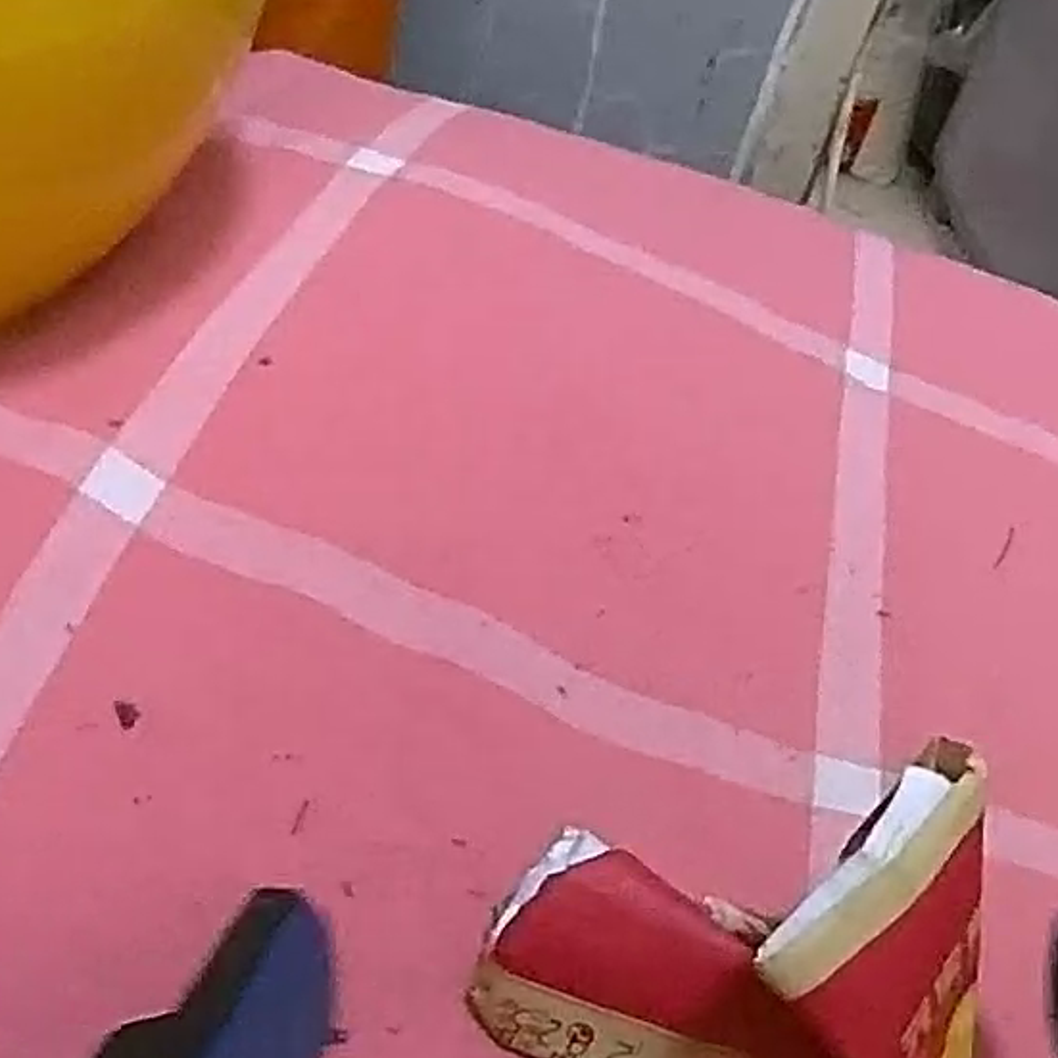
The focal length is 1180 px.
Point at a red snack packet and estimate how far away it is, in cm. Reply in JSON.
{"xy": [818, 1035], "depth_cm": 9.5}
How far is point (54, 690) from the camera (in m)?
0.121
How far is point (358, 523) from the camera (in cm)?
15.5
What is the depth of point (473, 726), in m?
0.141
